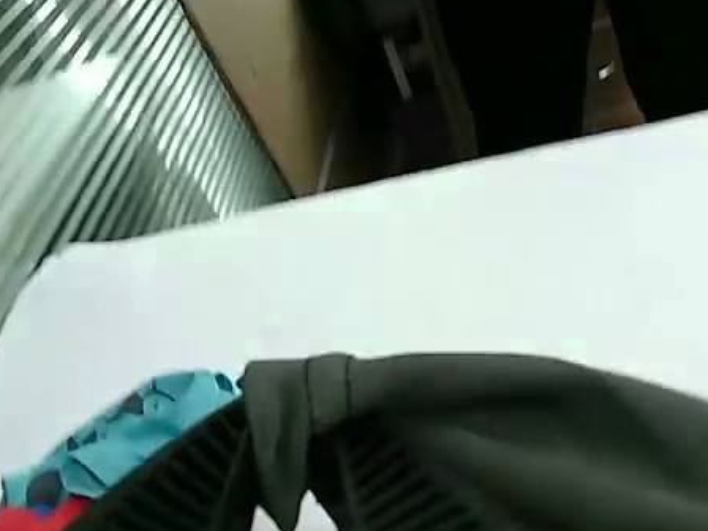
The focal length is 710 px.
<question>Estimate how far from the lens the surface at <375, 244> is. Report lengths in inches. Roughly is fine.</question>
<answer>23 inches.</answer>
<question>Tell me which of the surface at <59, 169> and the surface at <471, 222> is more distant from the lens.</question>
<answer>The surface at <59, 169>.</answer>
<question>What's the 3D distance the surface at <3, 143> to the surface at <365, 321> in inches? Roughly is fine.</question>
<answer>21 inches.</answer>
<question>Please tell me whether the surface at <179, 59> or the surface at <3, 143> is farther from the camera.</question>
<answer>The surface at <179, 59>.</answer>
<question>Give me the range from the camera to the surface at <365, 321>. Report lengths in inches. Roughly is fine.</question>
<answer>21 inches.</answer>
